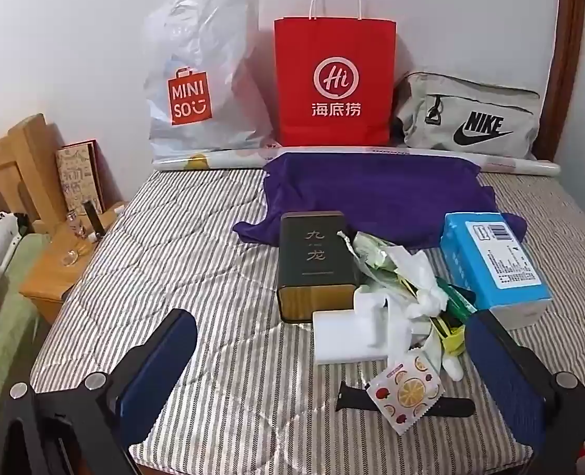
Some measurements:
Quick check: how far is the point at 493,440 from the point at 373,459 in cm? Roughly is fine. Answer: 12
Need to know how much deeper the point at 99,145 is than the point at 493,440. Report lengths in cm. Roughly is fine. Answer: 57
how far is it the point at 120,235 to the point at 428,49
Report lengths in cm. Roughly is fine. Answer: 74
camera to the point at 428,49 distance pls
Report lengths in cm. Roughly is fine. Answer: 59
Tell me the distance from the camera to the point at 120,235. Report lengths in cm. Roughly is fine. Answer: 48
